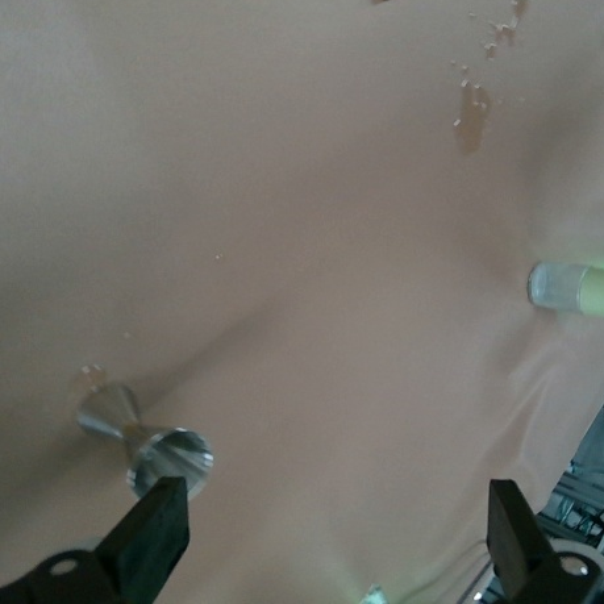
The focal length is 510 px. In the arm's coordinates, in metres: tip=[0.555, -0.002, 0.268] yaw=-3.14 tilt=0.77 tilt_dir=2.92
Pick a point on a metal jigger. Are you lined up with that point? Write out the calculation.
Metal jigger: at (159, 452)
Where the gripper would land if it went straight down: (90, 320)
Error right in the picture ≈ 0.003 m
Error up in the picture ≈ -0.063 m
Picture right, in the arm's axes = (cos(yaw), sin(yaw)) = (cos(-3.14), sin(-3.14)) = (-1.000, -0.002)
Picture up, in the arm's axes = (-sin(yaw), cos(yaw)) = (0.002, -1.000)
Move = error right × picture right + error up × picture up = 0.003 × (-1.000, -0.002) + (-0.063) × (0.002, -1.000) = (-0.003, 0.063) m
Target = tip + move = (0.555, -0.002) + (-0.003, 0.063) = (0.552, 0.061) m
Length of the move = √((-0.003)² + 0.063²) = 0.063 m
Lined up (within 0.02 m)? 0.063 ≥ 0.02, so no
